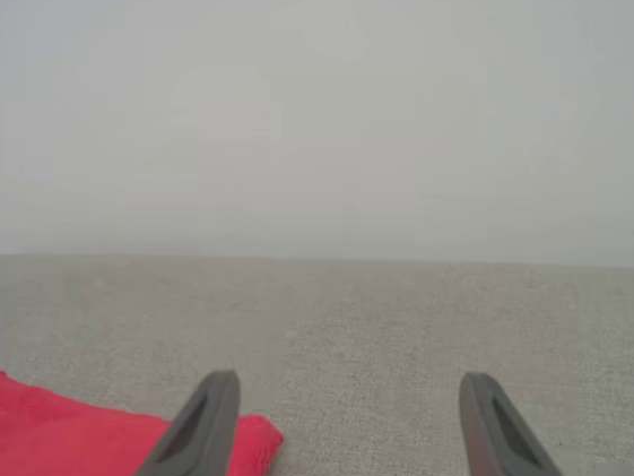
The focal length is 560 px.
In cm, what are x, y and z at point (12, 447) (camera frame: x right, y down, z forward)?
(-15.1, 10.4, 27.3)

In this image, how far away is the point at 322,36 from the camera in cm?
56.7

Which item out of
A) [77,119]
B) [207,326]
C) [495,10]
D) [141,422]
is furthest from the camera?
[77,119]

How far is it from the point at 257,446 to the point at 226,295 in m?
0.179

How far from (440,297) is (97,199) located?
20.60 inches

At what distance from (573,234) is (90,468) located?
50.6 centimetres

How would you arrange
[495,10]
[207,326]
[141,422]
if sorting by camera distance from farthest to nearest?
1. [495,10]
2. [207,326]
3. [141,422]

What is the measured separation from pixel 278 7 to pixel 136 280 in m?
0.297

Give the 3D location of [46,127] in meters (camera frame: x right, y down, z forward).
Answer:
(-0.331, -0.135, 0.711)

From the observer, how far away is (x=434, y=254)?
2.094ft

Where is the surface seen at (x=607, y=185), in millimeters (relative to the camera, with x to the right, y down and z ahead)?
(287, -51, 546)

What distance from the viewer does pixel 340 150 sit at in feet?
2.018

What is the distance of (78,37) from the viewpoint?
0.644 m

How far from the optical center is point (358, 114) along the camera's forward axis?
0.591m

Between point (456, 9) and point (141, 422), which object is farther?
point (456, 9)

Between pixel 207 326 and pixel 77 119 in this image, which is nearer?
pixel 207 326

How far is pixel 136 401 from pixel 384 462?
15.6 cm

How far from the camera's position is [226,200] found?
68.8 centimetres

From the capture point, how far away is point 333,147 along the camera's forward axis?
616 millimetres

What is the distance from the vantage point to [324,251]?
0.682 meters

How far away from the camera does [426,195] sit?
60.9 cm

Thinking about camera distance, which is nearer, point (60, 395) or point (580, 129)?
point (60, 395)

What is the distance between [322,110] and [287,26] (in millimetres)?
87
